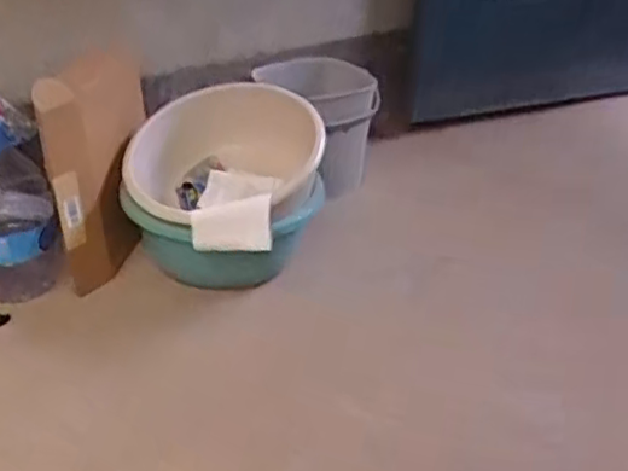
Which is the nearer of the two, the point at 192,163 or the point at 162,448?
the point at 162,448

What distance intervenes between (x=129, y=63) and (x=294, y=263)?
1.544ft

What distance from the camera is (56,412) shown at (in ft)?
3.558

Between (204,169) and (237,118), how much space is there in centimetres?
13.0

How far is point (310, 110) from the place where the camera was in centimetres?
123.9

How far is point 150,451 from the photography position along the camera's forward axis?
3.370ft

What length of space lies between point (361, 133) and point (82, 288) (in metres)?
0.641

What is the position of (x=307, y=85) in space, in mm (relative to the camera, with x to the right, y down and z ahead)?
(-13, -293, 1505)

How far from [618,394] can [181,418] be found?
0.958m

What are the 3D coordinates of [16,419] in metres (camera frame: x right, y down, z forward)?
(-0.417, 0.258, 1.071)

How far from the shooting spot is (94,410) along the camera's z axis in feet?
3.531

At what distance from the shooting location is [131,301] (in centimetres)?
130.0

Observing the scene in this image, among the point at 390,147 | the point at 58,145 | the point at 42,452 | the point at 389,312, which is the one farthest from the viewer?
the point at 390,147

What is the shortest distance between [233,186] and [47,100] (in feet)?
1.122

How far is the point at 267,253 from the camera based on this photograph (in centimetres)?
123.6

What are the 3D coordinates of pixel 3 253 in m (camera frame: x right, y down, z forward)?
(-0.506, 0.028, 1.245)

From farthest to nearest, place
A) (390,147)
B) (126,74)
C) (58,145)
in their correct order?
(390,147) → (126,74) → (58,145)

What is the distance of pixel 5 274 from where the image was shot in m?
1.266

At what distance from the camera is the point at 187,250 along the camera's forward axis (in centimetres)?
124.9

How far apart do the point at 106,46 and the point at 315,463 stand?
0.785m

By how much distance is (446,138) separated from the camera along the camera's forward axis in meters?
1.932

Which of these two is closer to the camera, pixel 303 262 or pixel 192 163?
pixel 303 262

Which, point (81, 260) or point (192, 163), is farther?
point (192, 163)
